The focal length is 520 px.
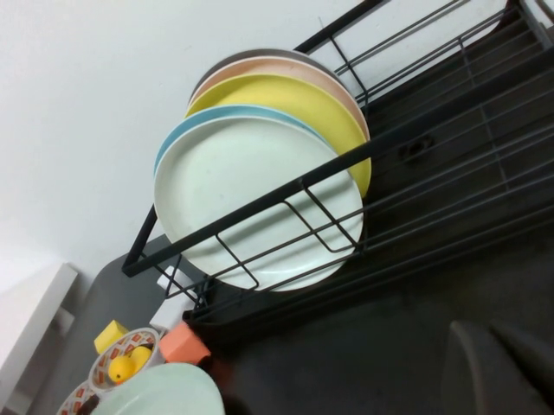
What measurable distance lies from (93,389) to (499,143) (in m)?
0.489

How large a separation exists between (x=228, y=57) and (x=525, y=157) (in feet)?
0.903

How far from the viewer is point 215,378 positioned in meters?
0.508

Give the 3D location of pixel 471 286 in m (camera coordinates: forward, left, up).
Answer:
(0.393, -0.146, -0.050)

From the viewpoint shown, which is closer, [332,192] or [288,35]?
[332,192]

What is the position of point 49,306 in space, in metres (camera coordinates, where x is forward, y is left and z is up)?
(0.930, 0.396, -0.154)

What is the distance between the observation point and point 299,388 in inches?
16.94

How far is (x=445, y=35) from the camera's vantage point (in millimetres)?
634

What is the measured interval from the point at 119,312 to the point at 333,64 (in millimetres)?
443

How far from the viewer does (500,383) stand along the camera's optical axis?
0.291 feet

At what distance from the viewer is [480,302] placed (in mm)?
380

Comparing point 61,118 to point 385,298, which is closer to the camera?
point 385,298

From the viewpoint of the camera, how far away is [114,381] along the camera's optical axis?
596 millimetres

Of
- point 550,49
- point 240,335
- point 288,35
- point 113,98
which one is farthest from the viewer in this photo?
point 113,98

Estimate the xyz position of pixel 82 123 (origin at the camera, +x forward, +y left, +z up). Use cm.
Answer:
(76.6, 27.9, 13.9)

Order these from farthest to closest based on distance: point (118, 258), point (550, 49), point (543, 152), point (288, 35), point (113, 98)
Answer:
point (118, 258) > point (113, 98) > point (288, 35) > point (543, 152) > point (550, 49)

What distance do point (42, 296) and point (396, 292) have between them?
27.88 inches

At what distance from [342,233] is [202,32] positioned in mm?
342

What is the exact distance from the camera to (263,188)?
0.470m

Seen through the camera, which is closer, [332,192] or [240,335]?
[332,192]

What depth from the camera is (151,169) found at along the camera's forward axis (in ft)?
2.655

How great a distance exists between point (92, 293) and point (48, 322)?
145 millimetres

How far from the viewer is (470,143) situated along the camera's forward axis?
0.497 meters
